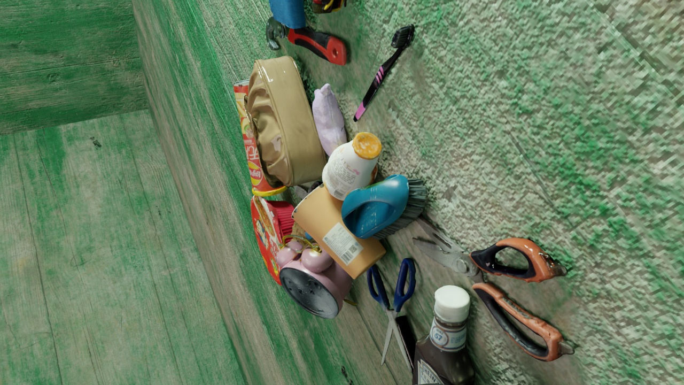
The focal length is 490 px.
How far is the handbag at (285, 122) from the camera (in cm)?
77.2
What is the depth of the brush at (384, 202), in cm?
57.4
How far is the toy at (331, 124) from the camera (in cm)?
67.7
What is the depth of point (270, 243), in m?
0.96
